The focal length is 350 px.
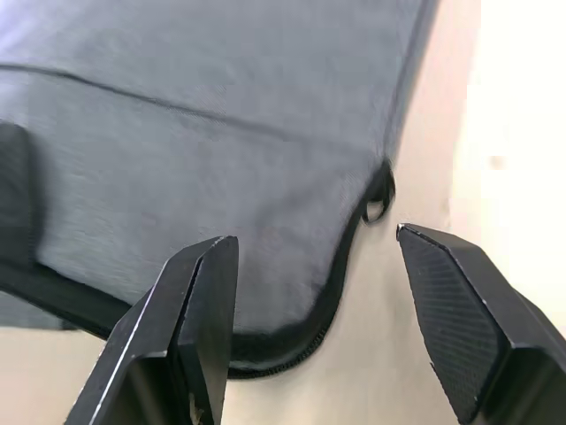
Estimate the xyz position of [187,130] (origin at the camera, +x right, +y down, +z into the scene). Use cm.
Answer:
(-4.6, -3.8, 16.4)

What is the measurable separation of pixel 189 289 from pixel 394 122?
0.133m

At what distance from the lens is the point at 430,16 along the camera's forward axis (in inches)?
7.47

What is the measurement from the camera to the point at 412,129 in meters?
0.175

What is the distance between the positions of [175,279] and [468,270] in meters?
0.058

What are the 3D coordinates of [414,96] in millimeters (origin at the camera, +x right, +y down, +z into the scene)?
(70, -62, 184)

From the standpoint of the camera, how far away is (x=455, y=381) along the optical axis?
0.071 meters

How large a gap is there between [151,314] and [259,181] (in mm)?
96

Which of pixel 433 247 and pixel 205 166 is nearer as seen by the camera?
pixel 433 247

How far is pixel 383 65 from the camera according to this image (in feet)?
0.570

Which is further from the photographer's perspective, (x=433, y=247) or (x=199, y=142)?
(x=199, y=142)

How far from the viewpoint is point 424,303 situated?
8.7 centimetres

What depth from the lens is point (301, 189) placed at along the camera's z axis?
14.7 cm

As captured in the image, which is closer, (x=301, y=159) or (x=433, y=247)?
(x=433, y=247)

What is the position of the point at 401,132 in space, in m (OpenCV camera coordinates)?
(0.059, -0.040, 0.175)

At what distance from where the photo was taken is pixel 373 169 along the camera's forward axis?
0.148m

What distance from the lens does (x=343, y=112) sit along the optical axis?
0.163 metres

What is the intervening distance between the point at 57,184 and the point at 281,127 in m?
0.110

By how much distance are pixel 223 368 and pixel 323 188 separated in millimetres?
90

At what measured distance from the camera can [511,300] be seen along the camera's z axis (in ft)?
0.203

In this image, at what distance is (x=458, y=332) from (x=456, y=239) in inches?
0.85
